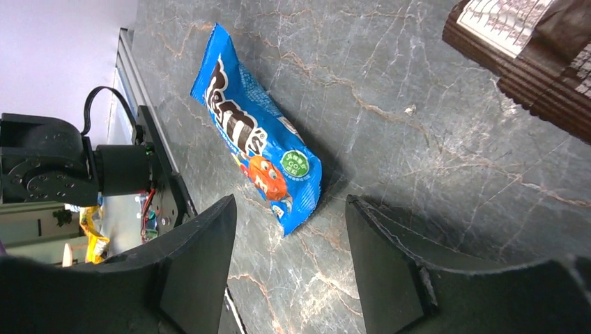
[request] gripper too close to the dark brown candy bag at [524, 37]. which way should it move sideways, left or right?
[reply] left
[request] Does 60 mm of forward motion overshoot the blue candy bag at [276, 160], in terms of where the gripper's fingertips end up? Return a boolean.
[reply] True
[request] Measured from the camera's view, what's the offset of the blue candy bag at [276, 160] from the dark brown candy bag at [524, 37] in left/right, up/down and forward/back? Give it in millimetres. Roughly is fine. Use signs: + is left and up and forward.
[reply] [76, -33, 83]
